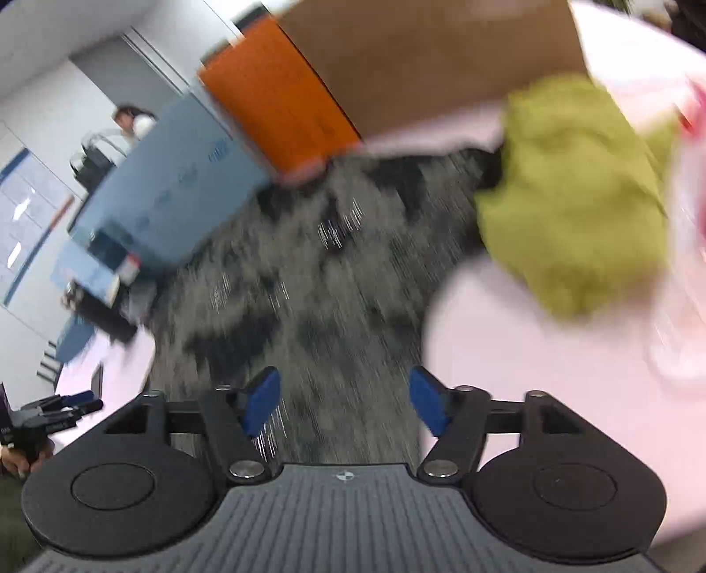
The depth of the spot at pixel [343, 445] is 0.249 meters.
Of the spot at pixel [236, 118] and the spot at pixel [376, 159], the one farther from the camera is the spot at pixel [236, 118].
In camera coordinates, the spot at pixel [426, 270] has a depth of 0.307 meters.
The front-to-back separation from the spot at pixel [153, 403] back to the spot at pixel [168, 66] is 2.520 meters.
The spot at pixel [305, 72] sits 0.462 meters from the camera.
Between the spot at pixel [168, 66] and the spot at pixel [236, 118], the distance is 3.492 meters.
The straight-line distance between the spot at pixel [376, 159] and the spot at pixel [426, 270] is 0.254 meters.
